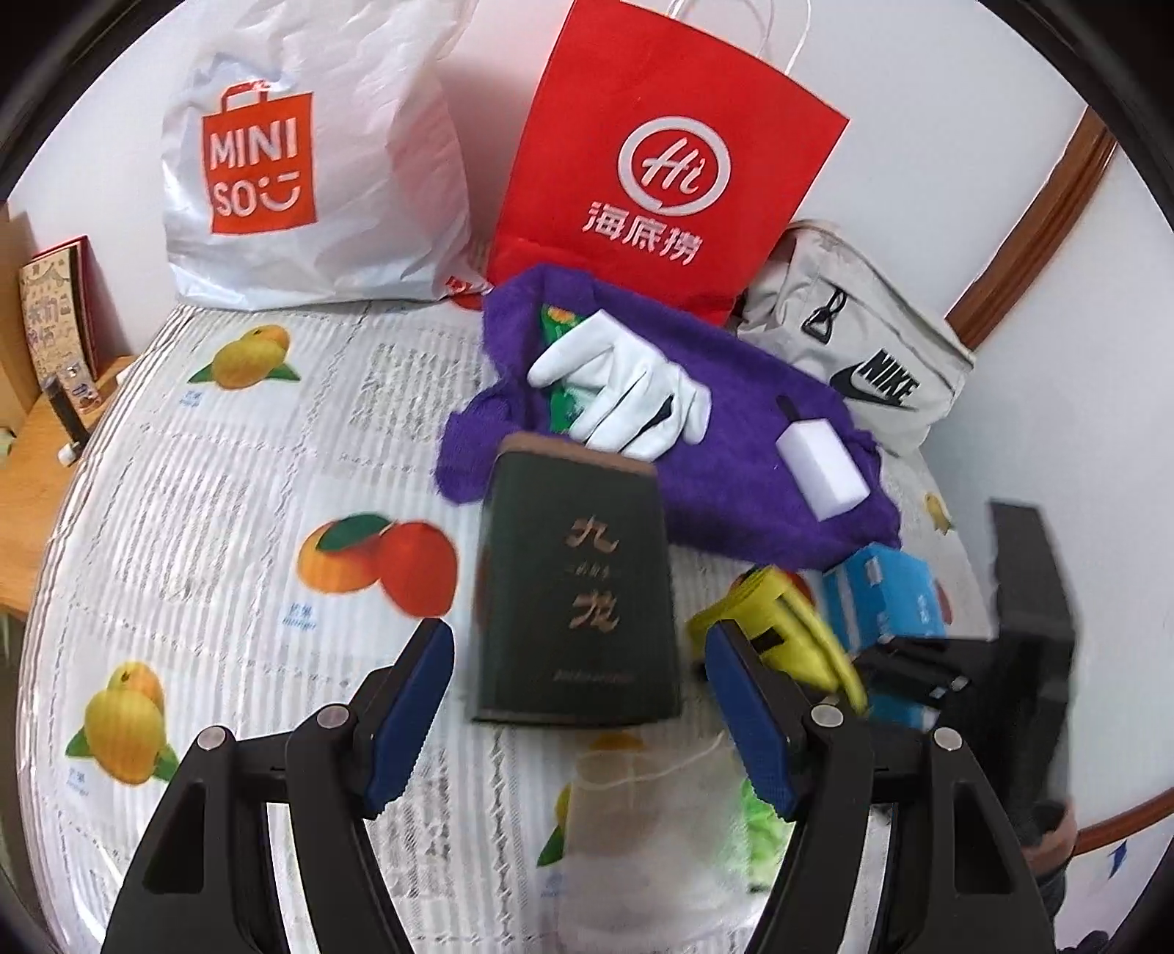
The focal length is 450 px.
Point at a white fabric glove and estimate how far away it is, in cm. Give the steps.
Location: (601, 356)
Edges: (552, 344), (675, 441)
Size in the image = √((675 − 552)² + (441 − 344)²) = 157 px
Physical size ≈ 9.5 cm
Depth = focal length × physical size ÷ size in the image = 450 × 9.5 ÷ 157 = 27.2 cm
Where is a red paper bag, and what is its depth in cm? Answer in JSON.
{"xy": [666, 160], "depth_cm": 25.2}
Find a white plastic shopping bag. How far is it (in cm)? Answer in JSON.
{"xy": [315, 170], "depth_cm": 16.2}
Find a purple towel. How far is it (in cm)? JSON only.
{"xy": [748, 518], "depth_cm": 25.6}
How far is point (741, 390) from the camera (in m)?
0.387
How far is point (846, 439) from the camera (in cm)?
37.6
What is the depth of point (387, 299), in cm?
30.2
